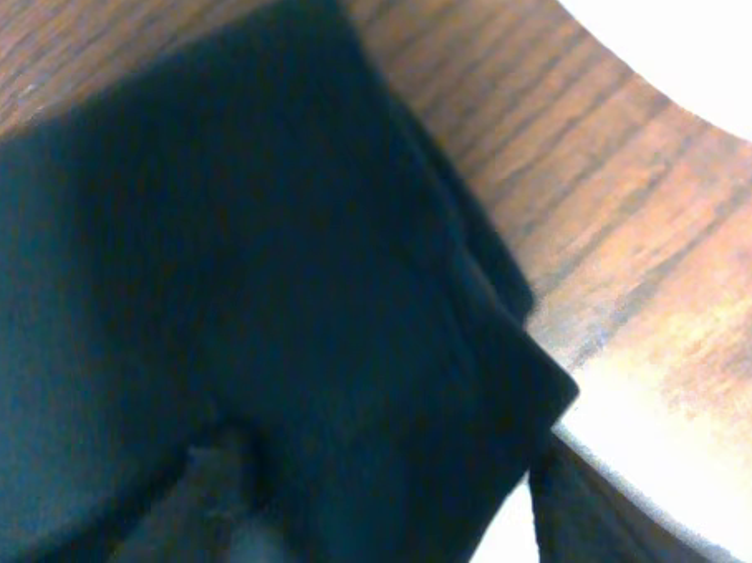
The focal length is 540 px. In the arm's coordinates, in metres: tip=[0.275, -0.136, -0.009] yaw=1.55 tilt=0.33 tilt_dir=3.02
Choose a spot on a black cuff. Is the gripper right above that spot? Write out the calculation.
Black cuff: at (274, 265)
Spot straight below the gripper: (382, 454)
Offset right in the picture ≈ -0.019 m
Offset up in the picture ≈ 0.035 m
Picture right, in the arm's axes = (cos(yaw), sin(yaw)) = (cos(1.55), sin(1.55)) = (0.021, 1.000)
Picture up, in the arm's axes = (-sin(yaw), cos(yaw)) = (-1.000, 0.021)
Move = offset right · picture right + offset up · picture up = -0.019 · (0.021, 1.000) + 0.035 · (-1.000, 0.021) = (-0.035, -0.018) m
Goal = tip + move = (0.275, -0.136) + (-0.035, -0.018) = (0.240, -0.154) m
Length of the move = √((-0.035)² + (-0.018)²) = 0.039 m
Lined up (within 0.02 m)? 0.039 ≥ 0.02, so no
